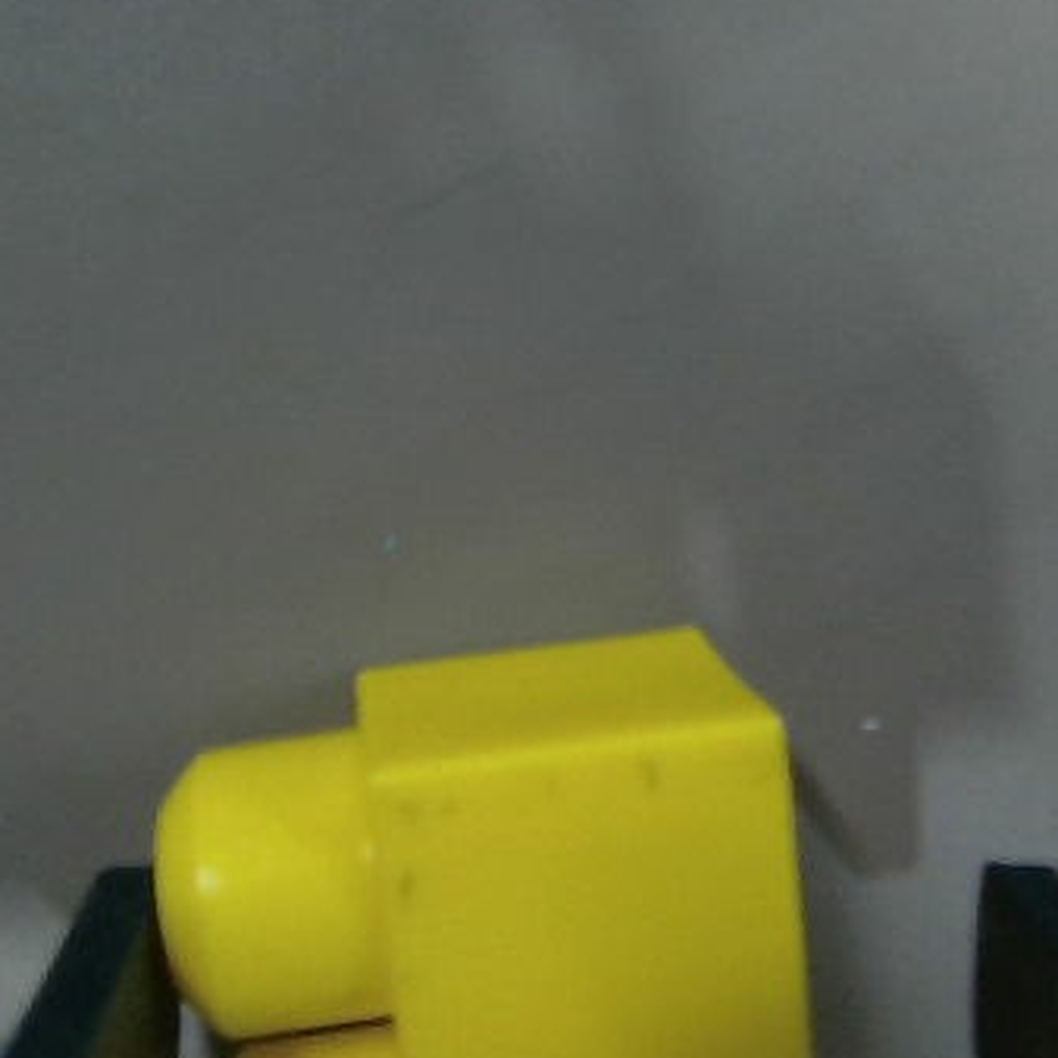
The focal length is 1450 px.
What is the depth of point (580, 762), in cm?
12.7
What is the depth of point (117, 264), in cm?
14.9
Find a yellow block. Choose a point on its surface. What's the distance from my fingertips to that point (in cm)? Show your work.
Where the fingertips would meet: pixel (587, 905), depth ≈ 16.0 cm
Yellow block: pixel (539, 865), depth ≈ 12.8 cm
Forward = object depth - fingertip depth = 12.8 - 16.0 = -3.2 cm
Right of the fingertips ≈ -0.7 cm
Down from the fingertips ≈ -1.5 cm
Total distance = √(forward² + right² + down²) = √((-3.2)² + (-0.7)² + (-1.5)²) = 3.6 cm
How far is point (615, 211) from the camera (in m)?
0.15
